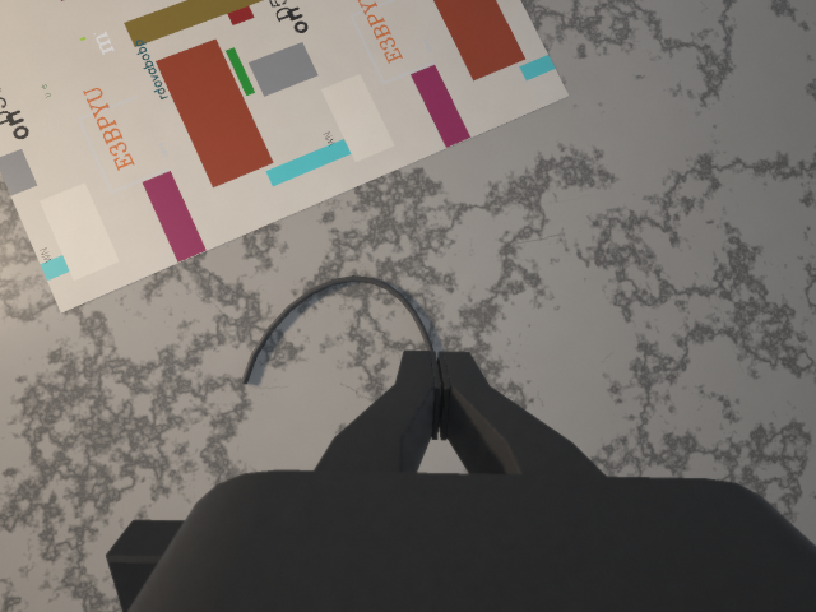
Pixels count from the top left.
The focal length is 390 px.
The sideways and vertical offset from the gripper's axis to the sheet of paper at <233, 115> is 101 mm left and 82 mm up.
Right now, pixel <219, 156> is 177 mm from the gripper tips.
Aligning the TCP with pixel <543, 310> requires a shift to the right.
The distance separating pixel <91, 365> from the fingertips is 187 mm.
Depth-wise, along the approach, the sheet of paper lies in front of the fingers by 137 mm.
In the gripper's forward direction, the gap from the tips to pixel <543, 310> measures 104 mm.
